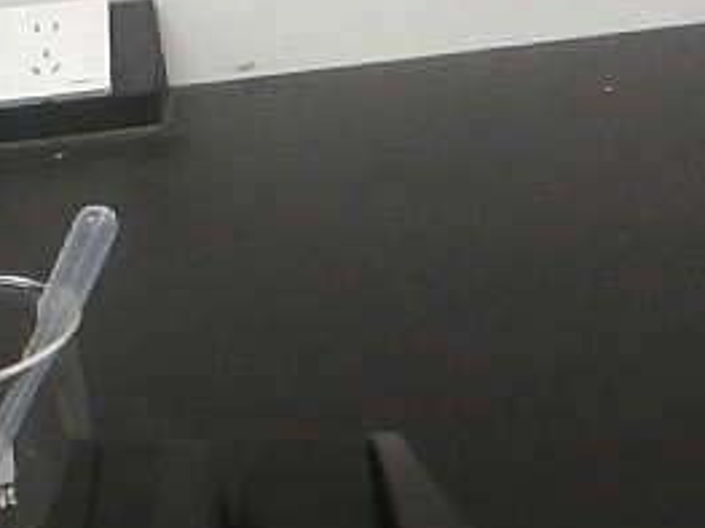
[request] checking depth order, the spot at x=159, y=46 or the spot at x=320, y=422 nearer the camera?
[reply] the spot at x=320, y=422
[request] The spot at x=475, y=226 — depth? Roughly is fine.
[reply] about 25 inches
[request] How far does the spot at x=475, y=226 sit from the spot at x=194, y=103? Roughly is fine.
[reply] about 12 inches
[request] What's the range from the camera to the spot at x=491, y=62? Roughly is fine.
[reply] about 35 inches
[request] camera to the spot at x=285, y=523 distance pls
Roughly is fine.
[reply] about 4 inches
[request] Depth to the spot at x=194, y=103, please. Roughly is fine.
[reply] about 35 inches
